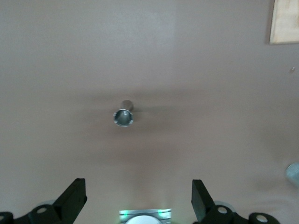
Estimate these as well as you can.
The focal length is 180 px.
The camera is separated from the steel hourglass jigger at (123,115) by 470 mm.
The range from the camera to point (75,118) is 568 mm.
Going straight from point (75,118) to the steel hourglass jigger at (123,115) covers 195 mm.
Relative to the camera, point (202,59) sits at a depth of 531 mm.
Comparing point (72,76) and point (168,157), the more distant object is point (168,157).
